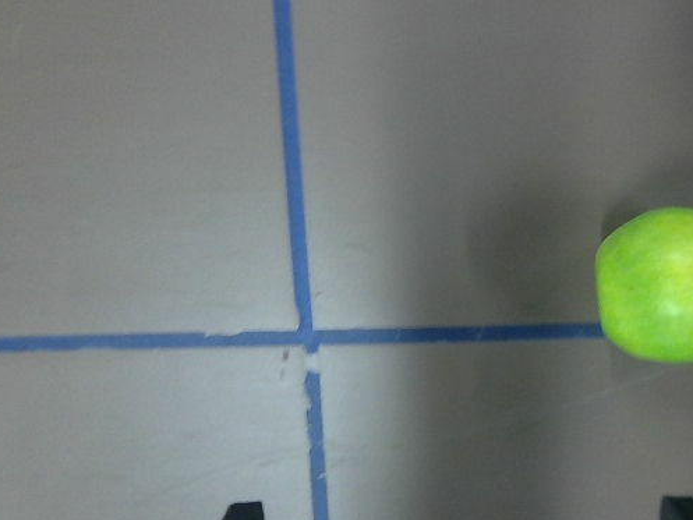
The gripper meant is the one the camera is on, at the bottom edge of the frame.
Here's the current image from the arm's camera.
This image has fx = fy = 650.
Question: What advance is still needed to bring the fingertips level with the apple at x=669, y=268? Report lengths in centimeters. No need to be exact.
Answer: approx. 17cm

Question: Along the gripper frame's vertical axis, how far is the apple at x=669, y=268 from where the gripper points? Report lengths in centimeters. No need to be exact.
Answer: 5cm up

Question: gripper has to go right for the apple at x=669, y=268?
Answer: yes

